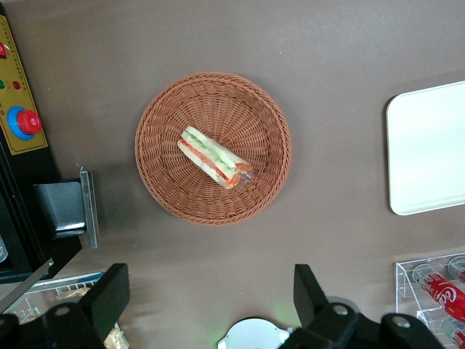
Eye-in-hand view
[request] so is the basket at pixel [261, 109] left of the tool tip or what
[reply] No.
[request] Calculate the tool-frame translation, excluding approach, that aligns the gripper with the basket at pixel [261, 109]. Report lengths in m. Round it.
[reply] 0.07 to the right / 0.12 up
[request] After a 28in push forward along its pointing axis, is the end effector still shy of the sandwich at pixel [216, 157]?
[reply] No.
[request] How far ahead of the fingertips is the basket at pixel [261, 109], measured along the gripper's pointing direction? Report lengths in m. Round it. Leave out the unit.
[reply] 0.38
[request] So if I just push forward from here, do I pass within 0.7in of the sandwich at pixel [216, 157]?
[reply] No.
